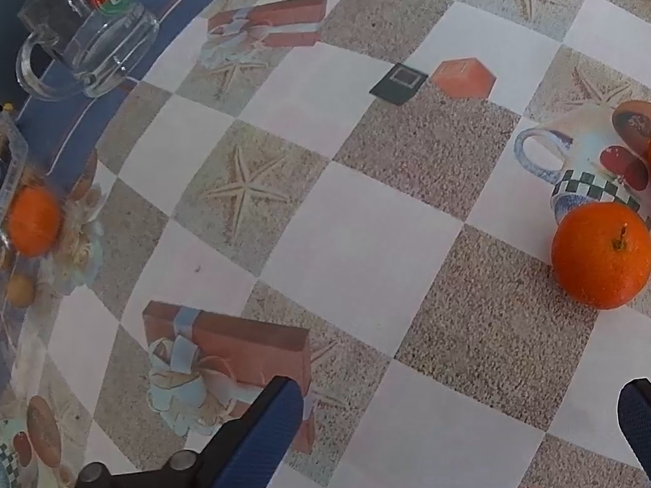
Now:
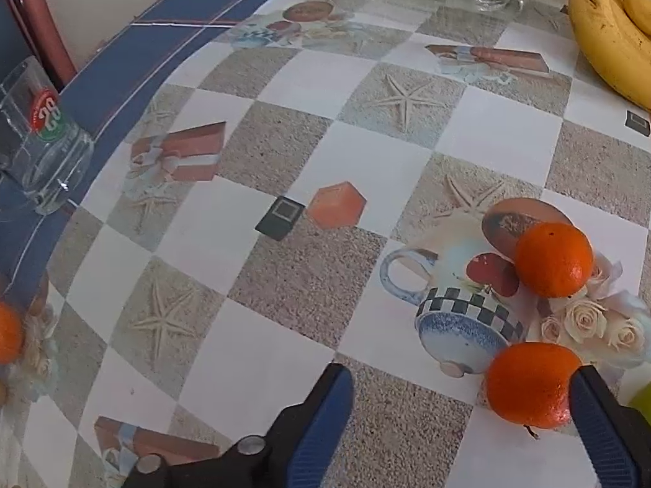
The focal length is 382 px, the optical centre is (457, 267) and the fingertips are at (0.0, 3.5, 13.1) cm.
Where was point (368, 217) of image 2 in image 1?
[498, 94]
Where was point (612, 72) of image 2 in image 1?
out of view
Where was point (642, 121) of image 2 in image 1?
out of view
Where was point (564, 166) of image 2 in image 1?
out of view
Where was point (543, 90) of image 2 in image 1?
out of view
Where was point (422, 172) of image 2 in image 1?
[552, 61]
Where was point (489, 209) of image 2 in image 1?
[618, 106]
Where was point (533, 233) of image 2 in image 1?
out of view
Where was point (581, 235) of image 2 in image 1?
out of view
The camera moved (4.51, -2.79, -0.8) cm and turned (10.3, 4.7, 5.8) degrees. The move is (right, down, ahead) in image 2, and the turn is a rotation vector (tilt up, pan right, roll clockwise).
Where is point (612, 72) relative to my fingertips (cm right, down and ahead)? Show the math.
In image 1: out of view, so can't triangulate
Estimated depth ~ 23.9 cm
Right of the camera ~ 11.5 cm
Down from the camera ~ -14.5 cm
From the fingertips = (right, down, depth) - fingertips = (11.5, -14.5, 23.9) - (0.0, 3.5, 13.1) = (11.5, -18.0, 10.8) cm
Between the fingers? no
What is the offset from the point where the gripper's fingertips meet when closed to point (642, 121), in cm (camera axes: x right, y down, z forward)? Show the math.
In image 1: out of view, so can't triangulate
Estimated depth ~ 24.5 cm
Right of the camera ~ 13.8 cm
Down from the camera ~ -10.9 cm
From the fingertips = (right, down, depth) - fingertips = (13.8, -10.9, 24.5) - (0.0, 3.5, 13.1) = (13.8, -14.4, 11.4) cm
Between the fingers? no
